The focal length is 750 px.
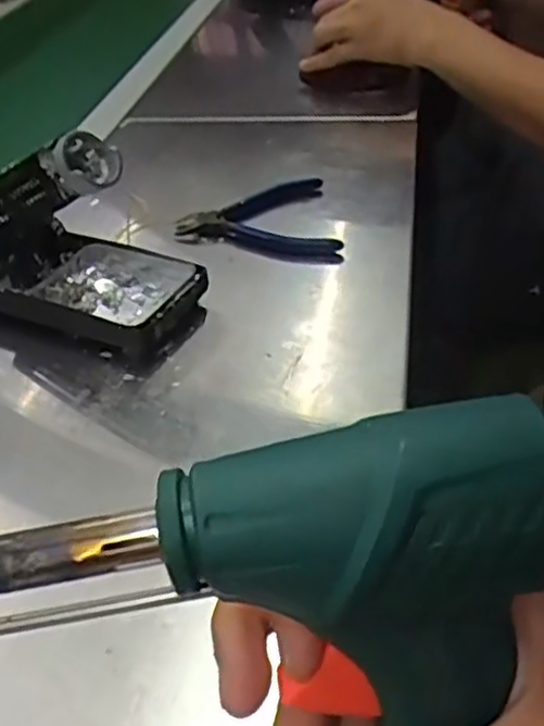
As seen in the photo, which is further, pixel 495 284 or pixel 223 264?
pixel 495 284

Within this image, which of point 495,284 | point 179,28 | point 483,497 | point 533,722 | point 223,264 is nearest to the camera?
point 483,497

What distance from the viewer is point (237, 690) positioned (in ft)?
0.612

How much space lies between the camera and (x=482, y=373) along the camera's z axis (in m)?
0.938

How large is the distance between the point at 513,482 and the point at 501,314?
78.7cm

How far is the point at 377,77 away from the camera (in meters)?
0.797

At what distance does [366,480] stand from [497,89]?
0.692 m

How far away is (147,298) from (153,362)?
5.7cm

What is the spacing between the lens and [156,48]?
5.227 feet

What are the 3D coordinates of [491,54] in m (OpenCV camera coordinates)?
(0.214, -0.300, 0.719)

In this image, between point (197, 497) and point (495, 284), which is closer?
point (197, 497)

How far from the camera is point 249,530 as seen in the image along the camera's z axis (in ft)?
0.501

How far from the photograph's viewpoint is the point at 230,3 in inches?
52.04

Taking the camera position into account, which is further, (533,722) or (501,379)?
(501,379)

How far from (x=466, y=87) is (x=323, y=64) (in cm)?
16.8

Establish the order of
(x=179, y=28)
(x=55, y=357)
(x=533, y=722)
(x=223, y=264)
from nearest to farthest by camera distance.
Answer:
(x=533, y=722) < (x=55, y=357) < (x=223, y=264) < (x=179, y=28)

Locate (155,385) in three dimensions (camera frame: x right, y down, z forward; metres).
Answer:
(-0.068, 0.013, 0.439)

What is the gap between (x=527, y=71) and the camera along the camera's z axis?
695 mm

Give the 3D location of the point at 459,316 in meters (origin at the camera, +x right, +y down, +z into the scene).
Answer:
(0.229, -0.056, 0.914)

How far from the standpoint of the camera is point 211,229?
57.4cm

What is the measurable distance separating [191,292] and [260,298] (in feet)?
0.202

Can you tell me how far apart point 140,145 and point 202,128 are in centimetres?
8.8

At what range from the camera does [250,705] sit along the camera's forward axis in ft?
0.613
